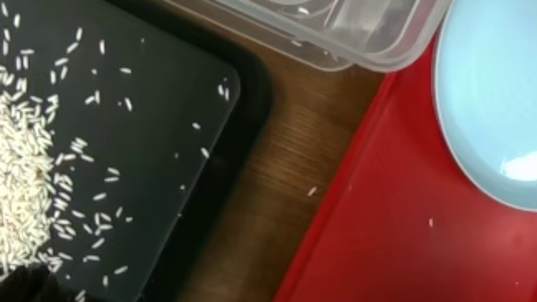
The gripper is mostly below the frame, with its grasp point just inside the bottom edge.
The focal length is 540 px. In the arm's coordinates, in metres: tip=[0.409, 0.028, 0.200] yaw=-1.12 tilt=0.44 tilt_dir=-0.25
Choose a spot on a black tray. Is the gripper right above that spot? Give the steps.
Black tray: pixel (196, 87)
Going straight down, the gripper lands at: (210, 120)
Error right in the image ~ -0.007 m
Error up in the image ~ 0.019 m
Image right, in the arm's axes = (cos(yaw), sin(yaw)) = (cos(-1.12), sin(-1.12)) = (0.436, -0.900)
Image up, in the arm's axes = (-sin(yaw), cos(yaw)) = (0.900, 0.436)
Move = error right * image right + error up * image up = -0.007 * (0.436, -0.900) + 0.019 * (0.900, 0.436) = (0.014, 0.015) m
Target = tip + move = (0.409, 0.028) + (0.014, 0.015) = (0.423, 0.043) m
Distance to move = sqrt(0.014**2 + 0.015**2) = 0.021 m
Lined up (within 0.02 m)? 0.021 >= 0.02, so no
